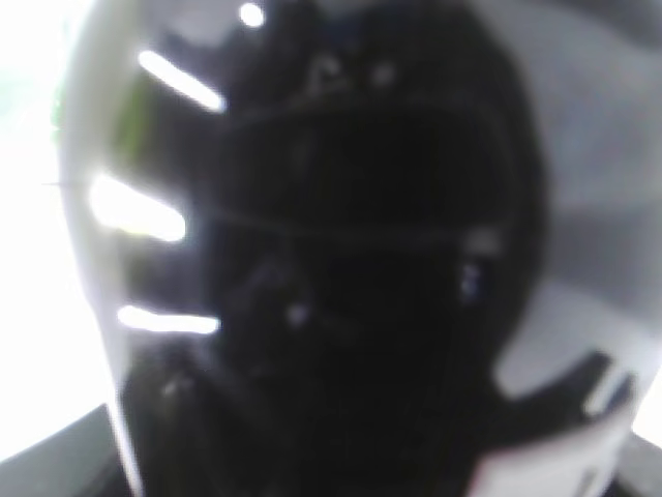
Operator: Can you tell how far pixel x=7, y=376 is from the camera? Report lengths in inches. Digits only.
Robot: 14.9
